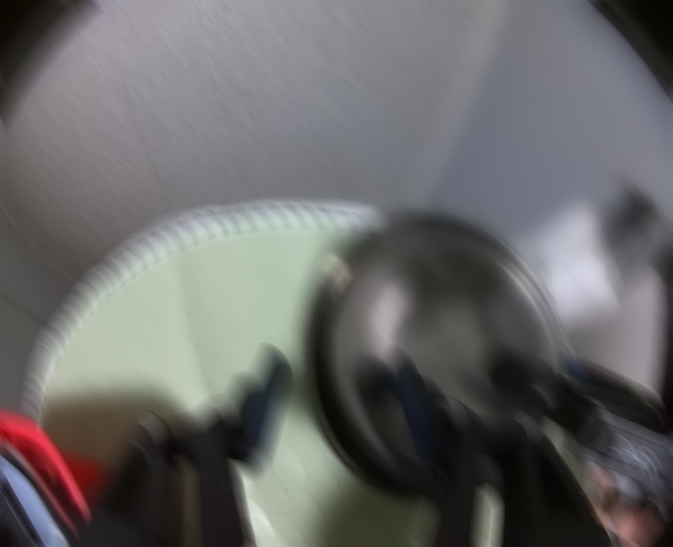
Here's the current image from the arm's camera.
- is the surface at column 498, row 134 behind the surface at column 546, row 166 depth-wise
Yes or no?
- Yes.
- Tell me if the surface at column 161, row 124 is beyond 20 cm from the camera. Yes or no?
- Yes.
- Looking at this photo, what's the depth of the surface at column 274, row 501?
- 10.8 cm.
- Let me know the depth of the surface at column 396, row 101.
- 66.2 cm.
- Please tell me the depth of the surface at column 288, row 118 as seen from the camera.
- 61.9 cm.
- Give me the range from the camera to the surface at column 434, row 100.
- 68.1 cm.
